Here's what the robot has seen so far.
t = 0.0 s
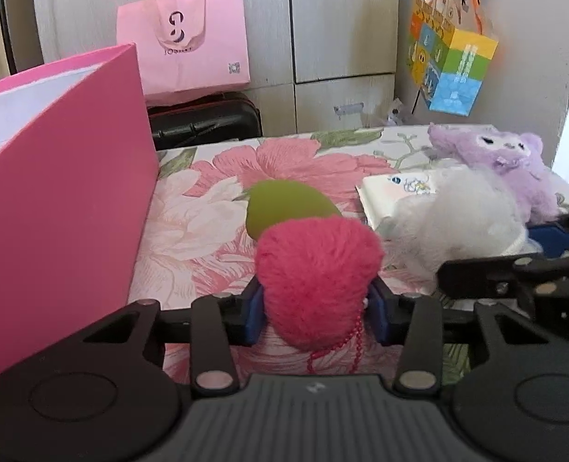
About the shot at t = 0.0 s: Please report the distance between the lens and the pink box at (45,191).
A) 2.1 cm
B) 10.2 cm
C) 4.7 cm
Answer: B
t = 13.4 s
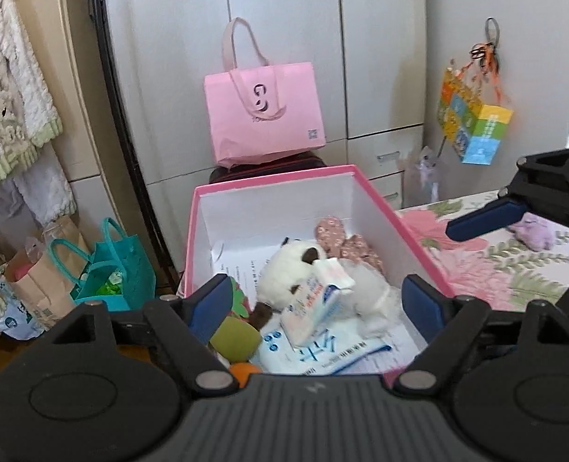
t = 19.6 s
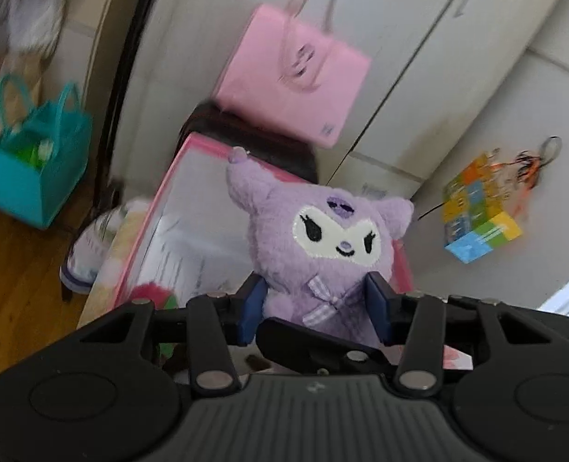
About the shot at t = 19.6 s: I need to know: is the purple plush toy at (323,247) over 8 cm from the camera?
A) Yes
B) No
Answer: A
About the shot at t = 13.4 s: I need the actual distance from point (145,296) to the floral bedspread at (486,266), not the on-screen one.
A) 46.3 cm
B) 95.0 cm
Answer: B
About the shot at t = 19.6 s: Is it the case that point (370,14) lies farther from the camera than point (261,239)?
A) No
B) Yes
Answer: B
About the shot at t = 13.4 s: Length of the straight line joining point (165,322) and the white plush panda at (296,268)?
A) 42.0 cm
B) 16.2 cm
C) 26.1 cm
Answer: C
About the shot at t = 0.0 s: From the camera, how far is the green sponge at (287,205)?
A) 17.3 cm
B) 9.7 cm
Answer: A
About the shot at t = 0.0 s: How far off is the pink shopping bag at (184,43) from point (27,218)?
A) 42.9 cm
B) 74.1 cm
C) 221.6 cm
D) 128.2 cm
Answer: B
